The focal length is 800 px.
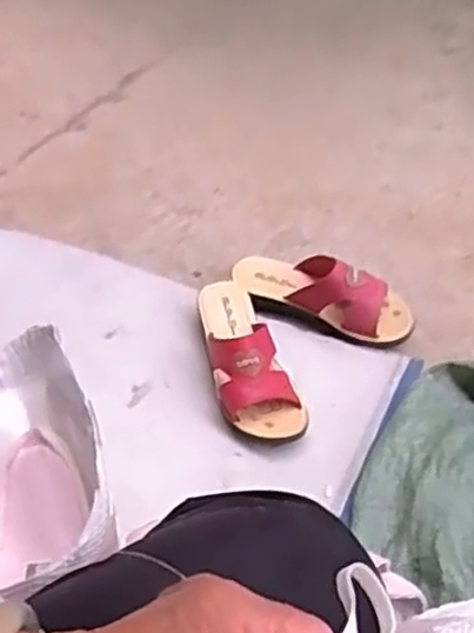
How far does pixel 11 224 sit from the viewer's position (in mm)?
1146

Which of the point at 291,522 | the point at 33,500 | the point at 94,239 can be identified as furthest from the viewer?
the point at 94,239

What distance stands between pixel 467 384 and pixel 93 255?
508 millimetres

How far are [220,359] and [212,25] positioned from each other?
817mm

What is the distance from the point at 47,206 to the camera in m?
1.167

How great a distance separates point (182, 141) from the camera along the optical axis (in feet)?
4.139

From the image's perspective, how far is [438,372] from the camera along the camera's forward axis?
0.942 m

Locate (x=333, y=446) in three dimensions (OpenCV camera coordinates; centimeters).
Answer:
(10.9, 14.7, 89.4)

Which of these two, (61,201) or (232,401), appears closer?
(232,401)

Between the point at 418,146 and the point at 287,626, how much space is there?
106.0 cm

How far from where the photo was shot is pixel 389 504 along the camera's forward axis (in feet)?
2.711

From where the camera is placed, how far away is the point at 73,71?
1391 millimetres

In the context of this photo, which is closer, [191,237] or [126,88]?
[191,237]

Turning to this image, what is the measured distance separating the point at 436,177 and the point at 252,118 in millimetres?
307

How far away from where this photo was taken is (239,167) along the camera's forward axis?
120.7 cm

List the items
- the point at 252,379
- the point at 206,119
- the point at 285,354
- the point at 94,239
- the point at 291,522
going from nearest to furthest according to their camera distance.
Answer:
the point at 291,522
the point at 252,379
the point at 285,354
the point at 94,239
the point at 206,119

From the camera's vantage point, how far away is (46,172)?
1228 mm

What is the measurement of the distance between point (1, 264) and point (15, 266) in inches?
0.80

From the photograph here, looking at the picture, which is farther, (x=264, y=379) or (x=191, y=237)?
(x=191, y=237)

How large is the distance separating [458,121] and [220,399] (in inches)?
25.17

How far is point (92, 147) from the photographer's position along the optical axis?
1.269 meters

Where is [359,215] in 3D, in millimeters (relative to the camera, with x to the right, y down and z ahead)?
(170, -138, 1138)

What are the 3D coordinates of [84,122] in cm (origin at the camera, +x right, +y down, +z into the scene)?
(-23.8, -29.7, 129.1)
